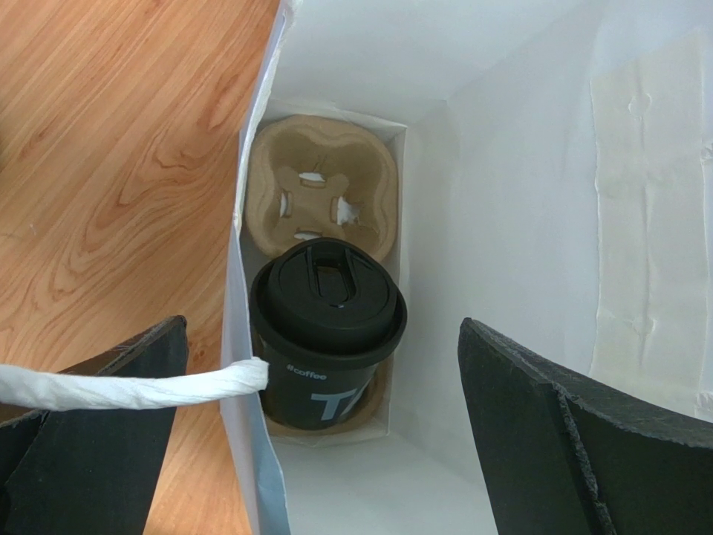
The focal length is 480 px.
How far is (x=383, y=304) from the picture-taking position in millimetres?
269

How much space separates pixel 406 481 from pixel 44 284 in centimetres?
26.3

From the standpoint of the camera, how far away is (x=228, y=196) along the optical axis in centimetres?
35.2

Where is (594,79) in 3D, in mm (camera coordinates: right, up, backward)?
(91, 72, -190)

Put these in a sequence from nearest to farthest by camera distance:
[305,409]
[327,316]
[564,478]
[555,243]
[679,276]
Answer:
1. [564,478]
2. [679,276]
3. [555,243]
4. [327,316]
5. [305,409]

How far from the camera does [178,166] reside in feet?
1.12

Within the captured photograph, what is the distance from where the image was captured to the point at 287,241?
0.36m

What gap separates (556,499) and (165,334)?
97 mm

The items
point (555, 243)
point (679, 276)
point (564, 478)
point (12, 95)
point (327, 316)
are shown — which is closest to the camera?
point (564, 478)

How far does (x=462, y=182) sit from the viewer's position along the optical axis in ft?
0.91

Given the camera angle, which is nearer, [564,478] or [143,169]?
[564,478]

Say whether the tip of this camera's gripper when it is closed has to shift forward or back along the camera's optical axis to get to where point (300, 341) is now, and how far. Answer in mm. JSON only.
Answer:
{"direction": "forward", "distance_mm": 98}

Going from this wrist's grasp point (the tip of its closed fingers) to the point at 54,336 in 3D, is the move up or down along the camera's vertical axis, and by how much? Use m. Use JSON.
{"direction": "down", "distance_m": 0.027}

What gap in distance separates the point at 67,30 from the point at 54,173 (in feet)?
0.33

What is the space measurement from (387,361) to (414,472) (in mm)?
89

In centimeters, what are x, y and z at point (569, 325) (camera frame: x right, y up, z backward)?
(8.7, -2.4, -20.3)

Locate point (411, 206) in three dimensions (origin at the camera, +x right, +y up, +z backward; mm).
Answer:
(37, 42, -335)

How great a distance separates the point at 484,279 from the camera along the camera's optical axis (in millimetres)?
257

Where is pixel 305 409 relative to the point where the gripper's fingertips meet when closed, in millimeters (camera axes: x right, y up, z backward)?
(-20, -64, -135)

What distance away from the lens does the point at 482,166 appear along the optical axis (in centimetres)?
26.0

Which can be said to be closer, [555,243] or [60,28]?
[555,243]

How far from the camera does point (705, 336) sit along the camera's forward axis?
0.495 feet

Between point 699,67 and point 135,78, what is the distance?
0.33 meters

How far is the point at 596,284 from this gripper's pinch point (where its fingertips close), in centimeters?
11.2

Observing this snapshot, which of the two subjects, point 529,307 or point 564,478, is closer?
point 564,478

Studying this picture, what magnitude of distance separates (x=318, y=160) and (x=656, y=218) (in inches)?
9.27

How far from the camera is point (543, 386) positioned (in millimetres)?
94
